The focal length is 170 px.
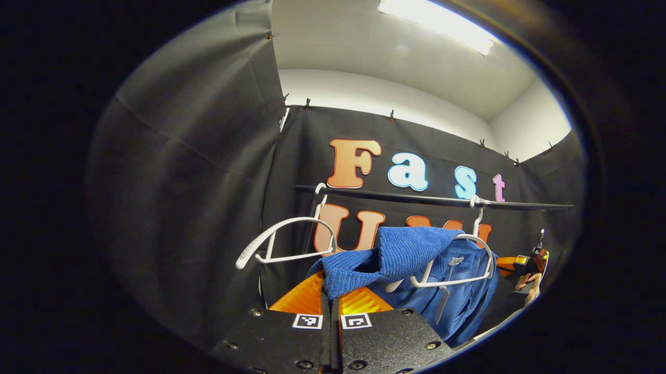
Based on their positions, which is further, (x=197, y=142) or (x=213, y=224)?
(x=213, y=224)

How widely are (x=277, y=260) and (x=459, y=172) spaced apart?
100.8cm

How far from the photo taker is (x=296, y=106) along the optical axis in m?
1.10

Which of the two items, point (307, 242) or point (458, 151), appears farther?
point (458, 151)

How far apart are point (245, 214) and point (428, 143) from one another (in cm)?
109.4

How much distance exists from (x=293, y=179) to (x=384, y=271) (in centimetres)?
82.5

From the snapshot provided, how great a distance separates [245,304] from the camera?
1.789 ft

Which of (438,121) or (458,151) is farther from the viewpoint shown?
(438,121)

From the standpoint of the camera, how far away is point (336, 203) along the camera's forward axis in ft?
2.47

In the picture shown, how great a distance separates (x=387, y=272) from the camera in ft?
0.37

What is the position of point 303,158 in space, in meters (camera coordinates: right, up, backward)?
(-0.166, 0.207, -0.918)

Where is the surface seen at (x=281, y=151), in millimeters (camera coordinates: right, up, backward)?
(-298, 257, -913)

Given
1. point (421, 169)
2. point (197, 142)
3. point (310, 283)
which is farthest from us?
point (421, 169)

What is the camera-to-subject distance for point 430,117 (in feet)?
3.64

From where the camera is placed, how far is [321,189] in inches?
14.67

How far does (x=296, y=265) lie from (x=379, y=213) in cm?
51.5

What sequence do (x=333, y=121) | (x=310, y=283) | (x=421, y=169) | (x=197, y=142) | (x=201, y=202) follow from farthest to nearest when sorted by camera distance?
(x=333, y=121) → (x=421, y=169) → (x=201, y=202) → (x=197, y=142) → (x=310, y=283)

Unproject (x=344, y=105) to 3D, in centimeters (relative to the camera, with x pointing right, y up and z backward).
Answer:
(8.7, 74.2, -113.0)

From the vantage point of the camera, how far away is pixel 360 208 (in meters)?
0.74

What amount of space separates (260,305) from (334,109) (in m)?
1.48

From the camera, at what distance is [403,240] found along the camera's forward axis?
141 millimetres

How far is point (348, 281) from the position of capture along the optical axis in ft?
0.33

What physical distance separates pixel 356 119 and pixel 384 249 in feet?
3.41
